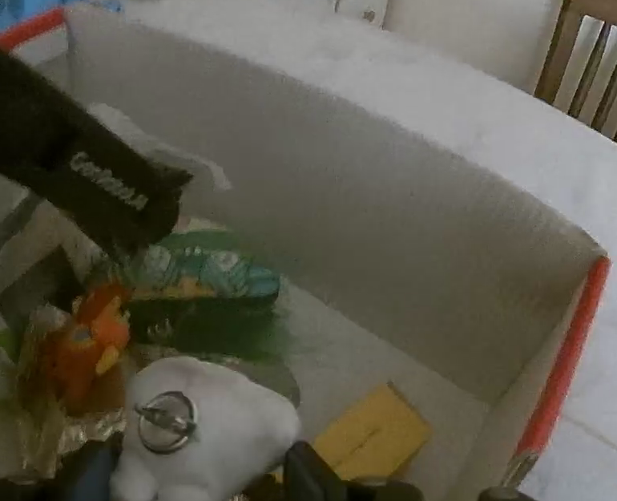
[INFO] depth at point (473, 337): 266mm
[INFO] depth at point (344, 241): 279mm
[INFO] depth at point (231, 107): 268mm
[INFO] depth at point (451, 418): 271mm
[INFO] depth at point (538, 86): 1030mm
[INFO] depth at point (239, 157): 282mm
